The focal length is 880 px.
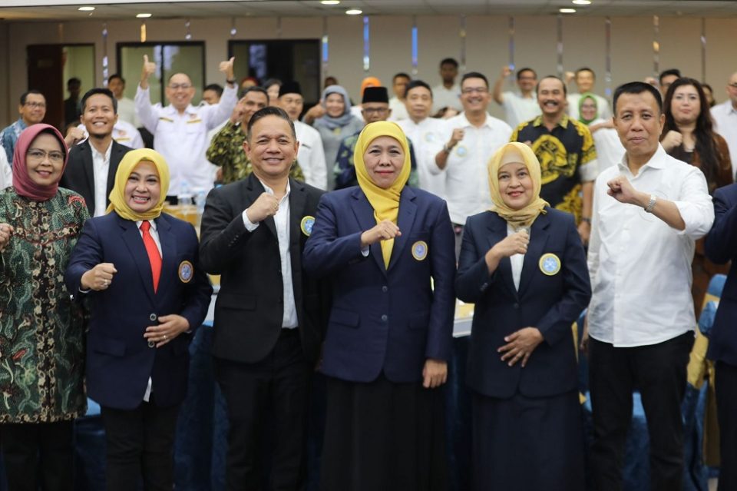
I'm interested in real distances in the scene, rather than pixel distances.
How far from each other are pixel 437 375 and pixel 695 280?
2.30 meters

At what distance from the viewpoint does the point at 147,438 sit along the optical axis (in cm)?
303

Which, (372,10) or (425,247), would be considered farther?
(372,10)

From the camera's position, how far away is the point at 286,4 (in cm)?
1053

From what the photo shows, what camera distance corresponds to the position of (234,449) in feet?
10.1

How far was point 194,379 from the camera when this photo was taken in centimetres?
341

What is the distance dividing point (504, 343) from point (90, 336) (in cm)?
141

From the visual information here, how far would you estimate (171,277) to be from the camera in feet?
9.95

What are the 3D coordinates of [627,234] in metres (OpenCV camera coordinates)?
(0.90, -0.04, 3.05)

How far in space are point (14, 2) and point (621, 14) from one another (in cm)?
748

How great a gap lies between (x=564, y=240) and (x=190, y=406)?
155cm

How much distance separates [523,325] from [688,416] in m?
0.90

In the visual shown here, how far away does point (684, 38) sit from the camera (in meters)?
11.8

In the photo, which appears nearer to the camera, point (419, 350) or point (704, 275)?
point (419, 350)

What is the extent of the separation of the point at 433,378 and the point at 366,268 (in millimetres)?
433

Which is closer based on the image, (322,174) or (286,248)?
(286,248)

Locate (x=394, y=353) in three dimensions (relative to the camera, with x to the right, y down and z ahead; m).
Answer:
(0.09, 0.36, 2.95)

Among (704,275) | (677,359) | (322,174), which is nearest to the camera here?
(677,359)

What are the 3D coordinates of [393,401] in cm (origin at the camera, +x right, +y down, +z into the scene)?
(8, 53, 298)

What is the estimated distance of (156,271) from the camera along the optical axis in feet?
9.93

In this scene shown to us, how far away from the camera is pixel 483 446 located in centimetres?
303

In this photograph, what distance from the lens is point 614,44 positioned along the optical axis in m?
11.9

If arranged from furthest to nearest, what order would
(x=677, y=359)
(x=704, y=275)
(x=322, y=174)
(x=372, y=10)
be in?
(x=372, y=10) → (x=322, y=174) → (x=704, y=275) → (x=677, y=359)
